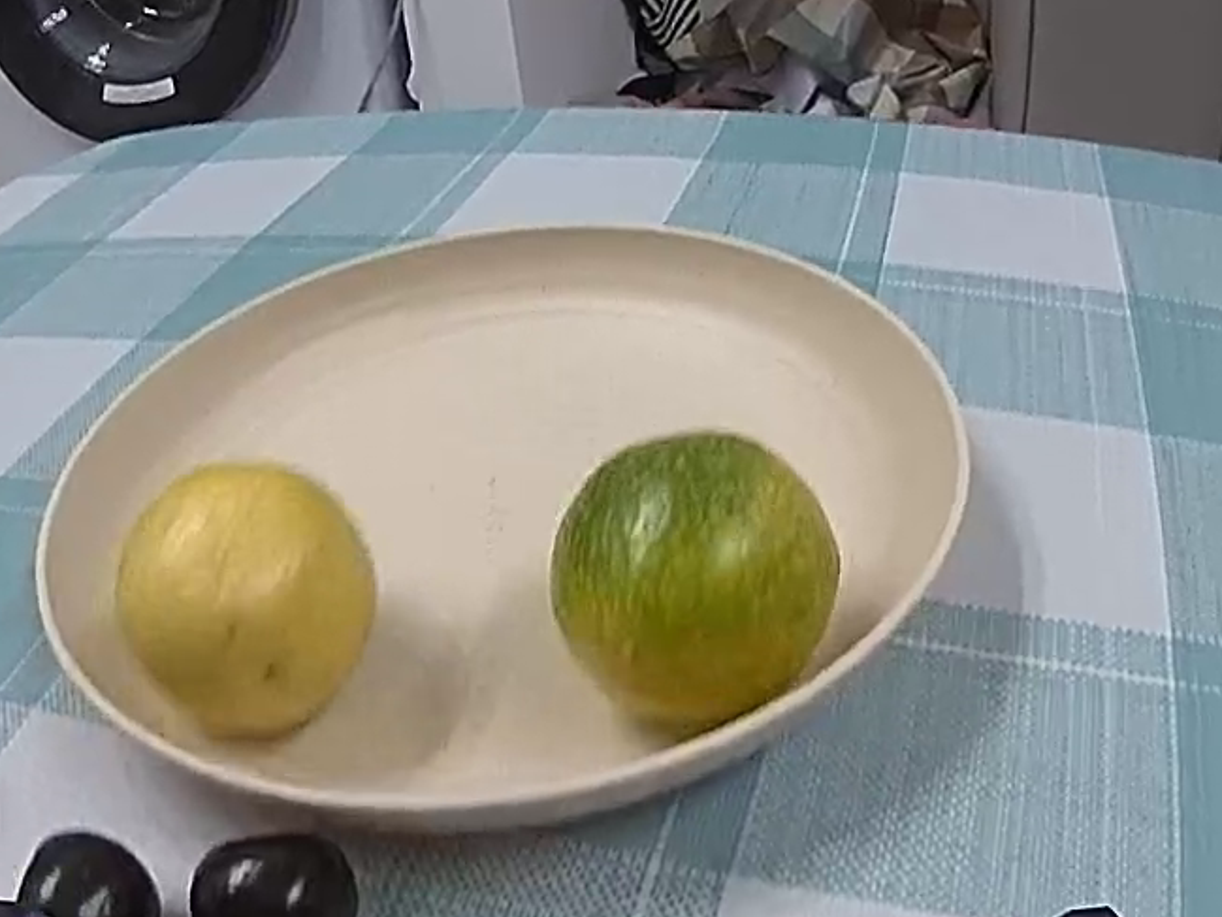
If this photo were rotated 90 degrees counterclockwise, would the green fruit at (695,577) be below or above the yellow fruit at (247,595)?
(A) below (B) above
(B) above
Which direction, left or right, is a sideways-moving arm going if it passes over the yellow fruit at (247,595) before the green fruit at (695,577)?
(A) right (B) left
(A) right
